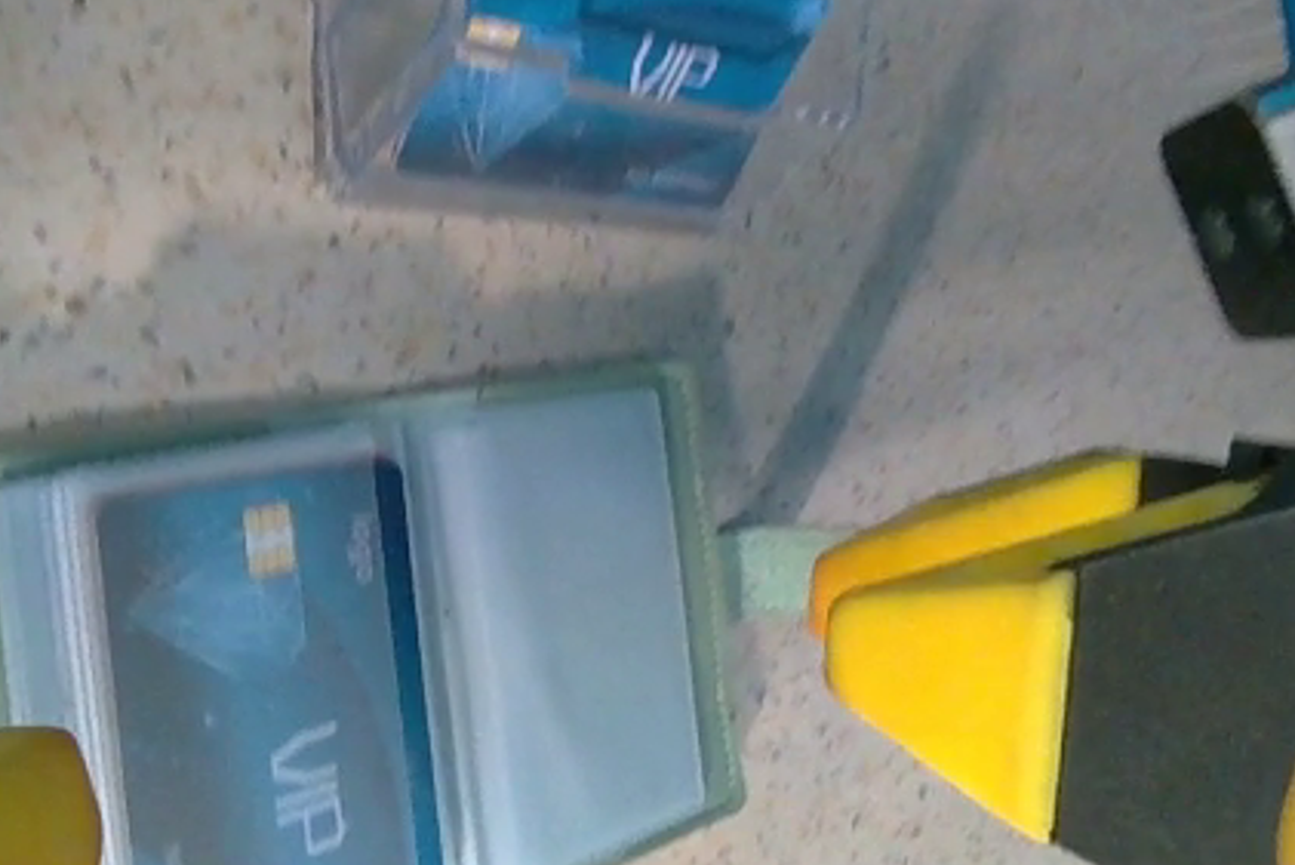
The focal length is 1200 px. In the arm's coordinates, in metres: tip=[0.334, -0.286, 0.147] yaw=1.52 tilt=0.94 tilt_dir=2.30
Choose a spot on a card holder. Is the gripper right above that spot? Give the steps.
Card holder: pixel (607, 549)
Going straight down, the gripper lands at: (126, 660)
Offset right in the image ≈ 0.099 m
Offset up in the image ≈ 0.015 m
Image right, in the arm's axes = (cos(yaw), sin(yaw)) = (cos(1.52), sin(1.52)) = (0.051, 0.999)
Image up, in the arm's axes = (-sin(yaw), cos(yaw)) = (-0.999, 0.051)
Move = offset right · image right + offset up · image up = 0.099 · (0.051, 0.999) + 0.015 · (-0.999, 0.051) = (-0.010, 0.100) m
New position = tip + move = (0.334, -0.286) + (-0.010, 0.100) = (0.324, -0.186) m
Distance to move = √((-0.010)² + 0.100²) = 0.100 m
Lined up (within 0.02 m)? 0.100 ≥ 0.02, so no
